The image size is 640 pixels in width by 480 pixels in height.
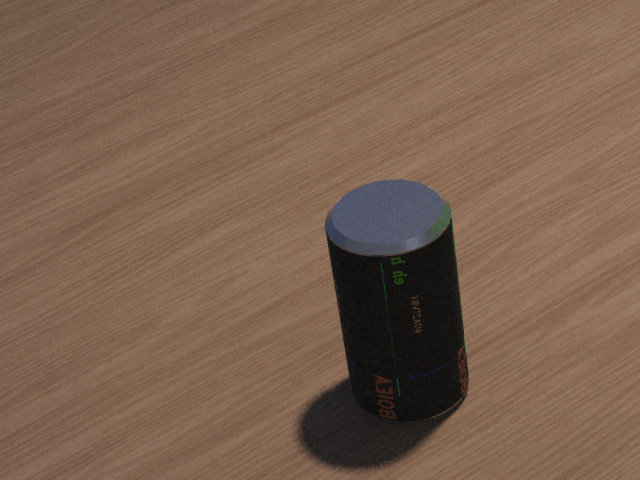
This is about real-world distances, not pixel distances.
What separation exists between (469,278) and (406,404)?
136 mm

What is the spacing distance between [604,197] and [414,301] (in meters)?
0.25

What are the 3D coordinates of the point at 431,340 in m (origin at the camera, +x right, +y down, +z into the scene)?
(0.059, 0.053, 0.837)

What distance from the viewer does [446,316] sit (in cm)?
83.7

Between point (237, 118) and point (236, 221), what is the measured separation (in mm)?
133

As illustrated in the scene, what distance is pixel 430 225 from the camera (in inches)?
31.84

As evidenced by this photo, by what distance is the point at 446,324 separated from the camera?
84.0 cm

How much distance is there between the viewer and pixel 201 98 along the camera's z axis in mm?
1193

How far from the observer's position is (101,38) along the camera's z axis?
50.96 inches

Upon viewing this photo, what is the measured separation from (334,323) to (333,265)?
4.97 inches

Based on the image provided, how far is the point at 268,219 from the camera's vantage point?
1.05 m

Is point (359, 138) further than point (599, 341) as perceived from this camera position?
Yes

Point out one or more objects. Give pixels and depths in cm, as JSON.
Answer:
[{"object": "can", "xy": [398, 299], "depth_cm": 81.7}]

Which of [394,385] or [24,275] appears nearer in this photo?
[394,385]

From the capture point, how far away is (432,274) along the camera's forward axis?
81.6 cm

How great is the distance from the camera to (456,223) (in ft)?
3.34

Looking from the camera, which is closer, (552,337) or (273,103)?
(552,337)

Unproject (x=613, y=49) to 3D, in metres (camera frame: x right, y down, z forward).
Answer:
(0.216, -0.140, 1.170)
